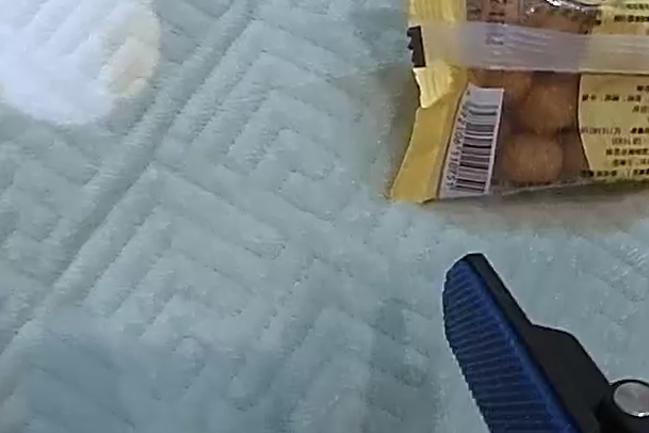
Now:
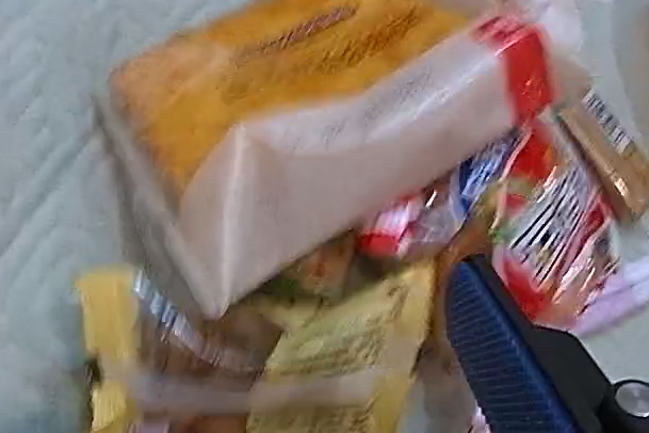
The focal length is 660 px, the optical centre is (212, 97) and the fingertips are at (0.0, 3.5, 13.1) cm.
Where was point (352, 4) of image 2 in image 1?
out of view
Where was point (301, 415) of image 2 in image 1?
[626, 86]
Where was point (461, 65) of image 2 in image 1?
out of view
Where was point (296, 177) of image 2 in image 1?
out of view
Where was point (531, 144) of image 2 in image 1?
out of view
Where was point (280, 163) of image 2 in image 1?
out of view
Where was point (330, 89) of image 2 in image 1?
out of view
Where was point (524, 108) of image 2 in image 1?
out of view
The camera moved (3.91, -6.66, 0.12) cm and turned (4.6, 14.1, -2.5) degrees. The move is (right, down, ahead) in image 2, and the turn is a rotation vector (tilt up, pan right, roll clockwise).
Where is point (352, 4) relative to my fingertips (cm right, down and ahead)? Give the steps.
Same point in image 1: out of view, so can't triangulate
Estimated depth ≈ 20.0 cm
Right of the camera = (x − centre x) × depth / focal length = (352 − 212) × 20.0 / 660 = 4.2 cm
Down from the camera = (y − centre y) × depth / focal length = (4 − 97) × 20.0 / 660 = -2.8 cm
Offset = (right, down, depth) − fingertips = (4.2, -2.8, 20.0) − (0.0, 3.5, 13.1) = (4.2, -6.3, 6.9) cm
Would closing now pinch that exact spot? no
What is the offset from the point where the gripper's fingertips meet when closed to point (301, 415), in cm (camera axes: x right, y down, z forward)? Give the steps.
Same point in image 1: (626, 86)
Lens distortion: too large to triangulate
Estimated depth ≈ 15.1 cm
Right of the camera ≈ 2.2 cm
Down from the camera ≈ 8.0 cm
Offset = (right, down, depth) − fingertips = (2.2, 8.0, 15.1) − (0.0, 3.5, 13.1) = (2.2, 4.5, 2.0) cm
Would closing now pinch that exact spot? no
